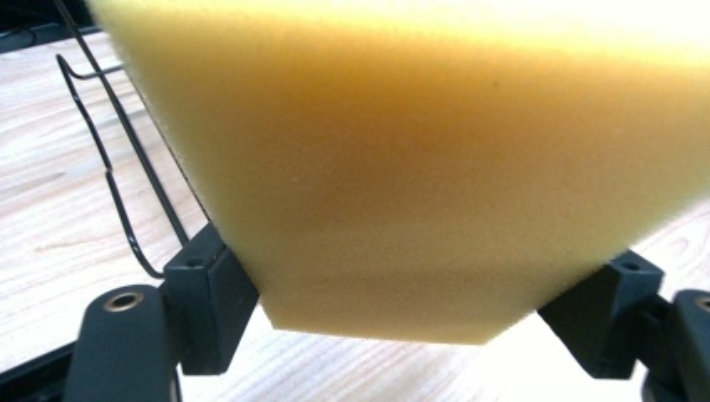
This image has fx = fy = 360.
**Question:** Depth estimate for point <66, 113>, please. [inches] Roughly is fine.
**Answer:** 11 inches or so.

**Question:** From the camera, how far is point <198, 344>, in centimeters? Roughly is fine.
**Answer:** 7 centimeters.

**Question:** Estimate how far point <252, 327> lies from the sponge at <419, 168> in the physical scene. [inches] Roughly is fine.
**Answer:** Roughly 8 inches in a straight line.

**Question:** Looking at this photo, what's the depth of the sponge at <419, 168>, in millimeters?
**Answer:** It's 38 millimeters away.

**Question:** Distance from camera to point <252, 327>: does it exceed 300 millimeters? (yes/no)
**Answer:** No.

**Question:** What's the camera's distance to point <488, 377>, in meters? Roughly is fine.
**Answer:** 0.20 meters or so.

